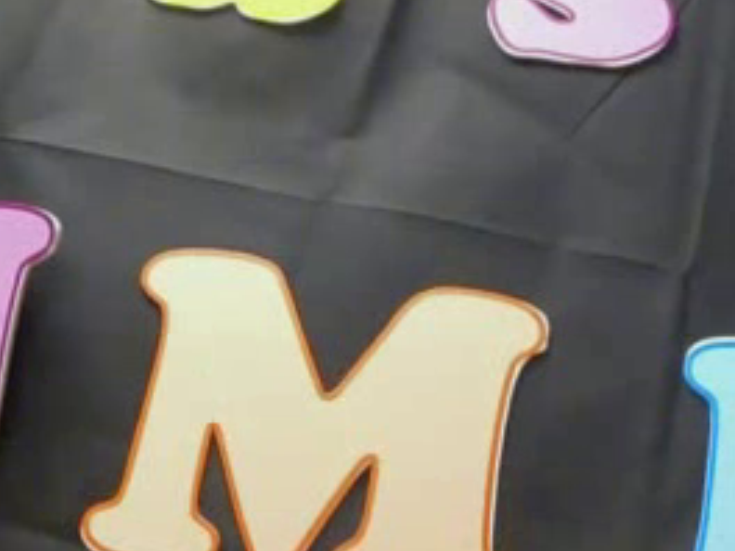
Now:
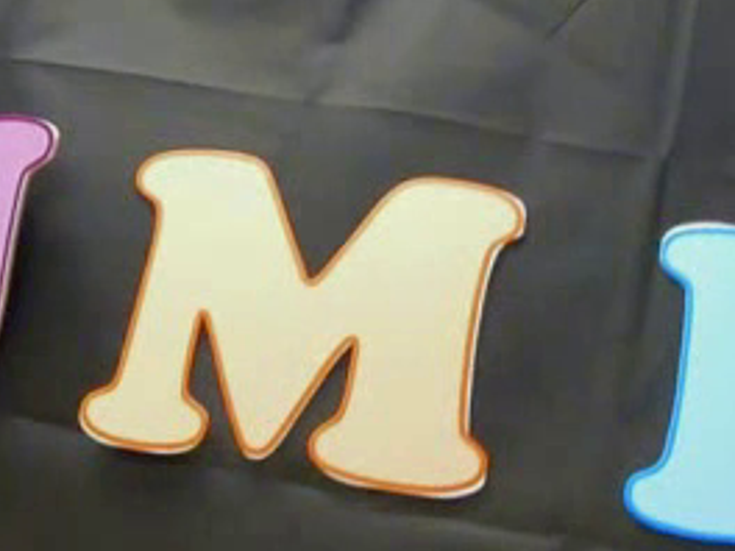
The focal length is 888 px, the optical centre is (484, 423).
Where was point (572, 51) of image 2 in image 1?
[592, 152]
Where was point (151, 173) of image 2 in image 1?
[156, 273]
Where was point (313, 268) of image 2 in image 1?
[329, 381]
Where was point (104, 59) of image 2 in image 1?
[104, 144]
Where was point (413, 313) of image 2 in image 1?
[434, 430]
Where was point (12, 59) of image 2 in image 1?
[6, 138]
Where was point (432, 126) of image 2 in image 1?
[451, 231]
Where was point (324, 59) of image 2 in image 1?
[337, 155]
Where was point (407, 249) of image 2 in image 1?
[427, 362]
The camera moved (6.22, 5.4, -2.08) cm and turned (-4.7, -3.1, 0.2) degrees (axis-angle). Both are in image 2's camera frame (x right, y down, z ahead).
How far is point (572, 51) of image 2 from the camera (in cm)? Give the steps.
In image 1: (592, 152)
Lens distortion: too large to triangulate
Estimated depth ≈ 82.3 cm
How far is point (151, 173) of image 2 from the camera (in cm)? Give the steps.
In image 1: (156, 273)
Lens distortion: too large to triangulate
Estimated depth ≈ 79.6 cm
